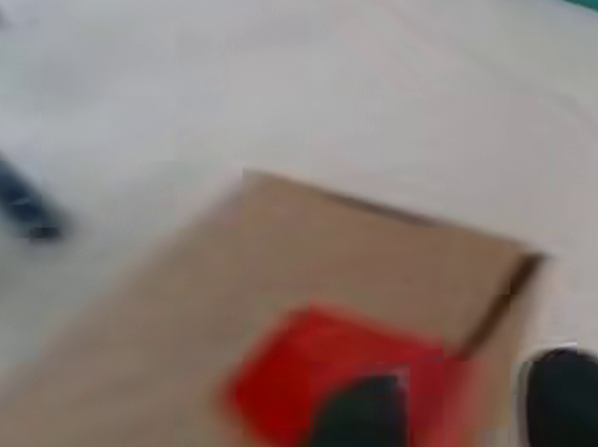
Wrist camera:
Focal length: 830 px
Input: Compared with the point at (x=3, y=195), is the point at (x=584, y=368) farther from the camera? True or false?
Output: False.
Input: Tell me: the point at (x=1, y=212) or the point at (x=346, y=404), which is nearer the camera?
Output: The point at (x=346, y=404).
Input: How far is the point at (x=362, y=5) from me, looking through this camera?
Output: 0.533 meters.
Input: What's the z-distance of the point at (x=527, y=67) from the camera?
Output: 0.449 meters.
